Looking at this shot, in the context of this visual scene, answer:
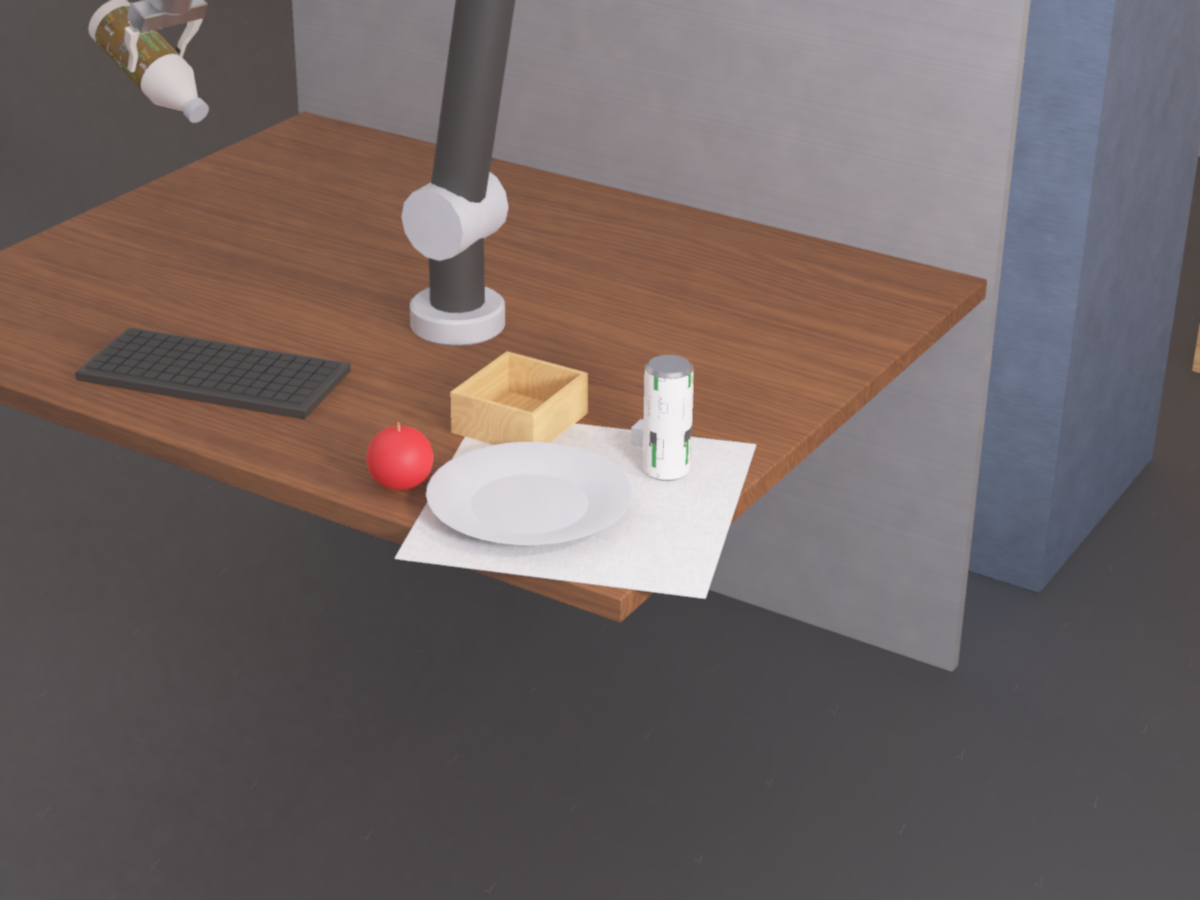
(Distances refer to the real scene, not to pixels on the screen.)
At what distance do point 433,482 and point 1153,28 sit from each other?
1373 millimetres

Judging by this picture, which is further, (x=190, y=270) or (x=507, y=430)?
(x=190, y=270)

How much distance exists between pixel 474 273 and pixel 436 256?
58mm

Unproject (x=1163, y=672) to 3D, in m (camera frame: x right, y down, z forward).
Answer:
(0.828, 0.327, 3.202)

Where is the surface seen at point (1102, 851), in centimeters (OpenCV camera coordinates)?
(65.6, 52.4, 284.2)

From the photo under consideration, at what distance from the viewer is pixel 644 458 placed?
2416mm

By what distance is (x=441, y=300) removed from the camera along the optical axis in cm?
270.5

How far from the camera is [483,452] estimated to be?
2431mm

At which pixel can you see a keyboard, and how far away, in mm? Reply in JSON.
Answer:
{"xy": [215, 372], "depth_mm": 2599}

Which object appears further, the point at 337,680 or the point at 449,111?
the point at 337,680

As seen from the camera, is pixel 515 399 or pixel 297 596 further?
pixel 297 596

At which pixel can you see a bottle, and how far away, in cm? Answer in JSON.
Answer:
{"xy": [152, 63], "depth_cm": 281.0}

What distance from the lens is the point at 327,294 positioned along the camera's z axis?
2834 millimetres

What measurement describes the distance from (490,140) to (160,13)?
48.9 centimetres

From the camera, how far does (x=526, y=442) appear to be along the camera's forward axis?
8.037 feet

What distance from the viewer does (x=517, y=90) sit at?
3188 mm

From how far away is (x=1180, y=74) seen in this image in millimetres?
3283

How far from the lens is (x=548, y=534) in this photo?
229.7 cm

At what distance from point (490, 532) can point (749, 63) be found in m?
0.958
